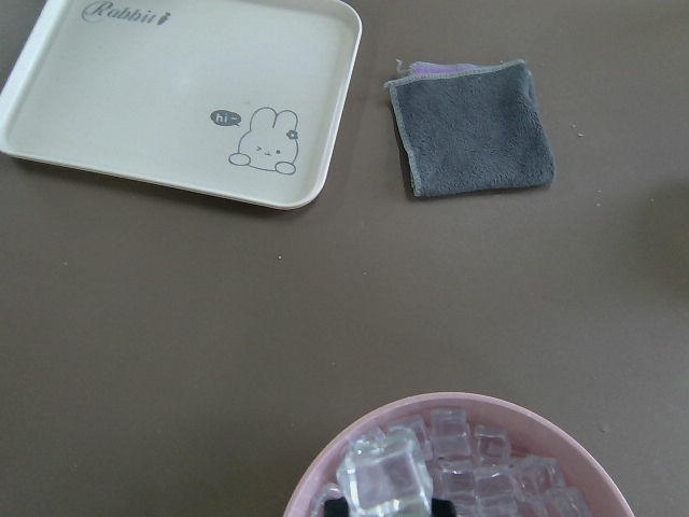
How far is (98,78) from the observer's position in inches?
18.39

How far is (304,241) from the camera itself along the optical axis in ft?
1.36

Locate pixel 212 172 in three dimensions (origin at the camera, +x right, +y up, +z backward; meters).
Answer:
(-0.116, 0.073, -0.434)

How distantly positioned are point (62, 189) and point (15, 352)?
5.60 inches

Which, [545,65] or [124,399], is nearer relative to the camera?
[124,399]

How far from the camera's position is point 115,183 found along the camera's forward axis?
435 mm

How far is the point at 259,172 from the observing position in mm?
434

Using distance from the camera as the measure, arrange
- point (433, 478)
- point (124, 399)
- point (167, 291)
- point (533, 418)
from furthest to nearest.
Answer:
point (167, 291), point (124, 399), point (433, 478), point (533, 418)

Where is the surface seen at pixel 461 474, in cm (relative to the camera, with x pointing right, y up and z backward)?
(7.1, -13.4, -30.7)

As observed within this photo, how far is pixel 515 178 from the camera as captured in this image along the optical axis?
41.9cm

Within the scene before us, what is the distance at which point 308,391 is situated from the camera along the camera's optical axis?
1.240 feet

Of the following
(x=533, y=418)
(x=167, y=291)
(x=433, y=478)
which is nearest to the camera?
(x=533, y=418)

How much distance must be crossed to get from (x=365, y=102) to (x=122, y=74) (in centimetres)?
23.1

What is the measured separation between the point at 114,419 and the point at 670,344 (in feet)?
1.41

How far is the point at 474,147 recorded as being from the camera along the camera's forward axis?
0.43 meters

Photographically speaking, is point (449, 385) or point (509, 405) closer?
point (509, 405)

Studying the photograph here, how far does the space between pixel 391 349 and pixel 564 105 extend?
27.6cm

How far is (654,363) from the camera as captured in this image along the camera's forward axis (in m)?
0.38

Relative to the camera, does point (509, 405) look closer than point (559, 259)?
Yes

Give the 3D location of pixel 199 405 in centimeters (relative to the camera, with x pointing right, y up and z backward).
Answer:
(-11.0, -11.2, -37.6)

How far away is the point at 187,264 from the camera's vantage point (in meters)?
0.41

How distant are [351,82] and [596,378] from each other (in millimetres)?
327

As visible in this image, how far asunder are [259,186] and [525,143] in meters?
0.23
